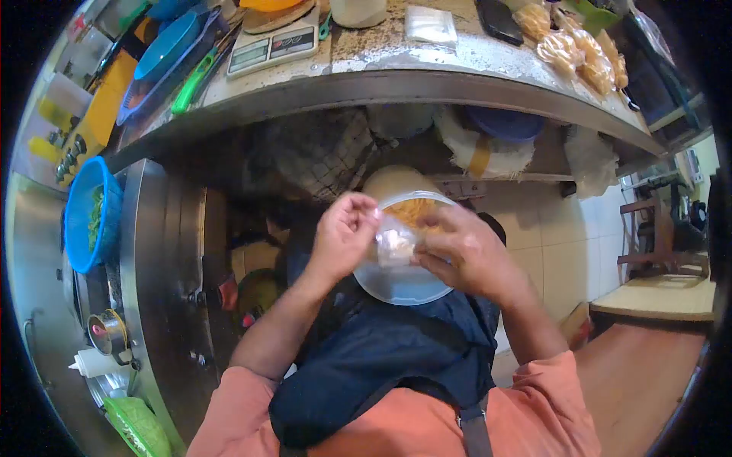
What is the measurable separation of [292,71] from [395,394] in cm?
42.1

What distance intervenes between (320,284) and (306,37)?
0.353 meters

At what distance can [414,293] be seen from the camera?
0.473m

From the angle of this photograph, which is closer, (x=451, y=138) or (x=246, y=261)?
(x=451, y=138)

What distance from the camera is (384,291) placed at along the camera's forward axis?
0.463 m

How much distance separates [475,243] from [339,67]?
0.909 feet

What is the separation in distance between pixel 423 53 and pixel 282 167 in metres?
0.458

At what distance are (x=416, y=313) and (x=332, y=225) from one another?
0.864 ft

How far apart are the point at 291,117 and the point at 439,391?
0.661 metres

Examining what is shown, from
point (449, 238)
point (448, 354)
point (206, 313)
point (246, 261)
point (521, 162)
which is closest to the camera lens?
point (449, 238)

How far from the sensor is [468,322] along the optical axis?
0.413 m

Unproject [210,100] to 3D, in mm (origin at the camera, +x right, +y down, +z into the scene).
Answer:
(-247, -201, 273)

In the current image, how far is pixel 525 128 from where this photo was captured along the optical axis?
0.501 meters

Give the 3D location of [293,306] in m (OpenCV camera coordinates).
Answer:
(-0.096, 0.104, 0.288)

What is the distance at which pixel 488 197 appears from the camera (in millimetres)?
964

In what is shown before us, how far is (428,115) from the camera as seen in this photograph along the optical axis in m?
0.648

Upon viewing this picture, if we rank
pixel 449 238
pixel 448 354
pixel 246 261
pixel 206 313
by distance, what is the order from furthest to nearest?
pixel 246 261 → pixel 206 313 → pixel 448 354 → pixel 449 238

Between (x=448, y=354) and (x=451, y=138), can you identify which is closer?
(x=448, y=354)

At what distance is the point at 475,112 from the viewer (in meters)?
0.520

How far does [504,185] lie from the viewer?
37.22 inches

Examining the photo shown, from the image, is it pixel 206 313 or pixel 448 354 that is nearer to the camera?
pixel 448 354

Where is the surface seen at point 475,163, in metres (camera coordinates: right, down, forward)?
(0.295, -0.173, 0.576)

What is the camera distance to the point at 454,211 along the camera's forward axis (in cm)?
25.9
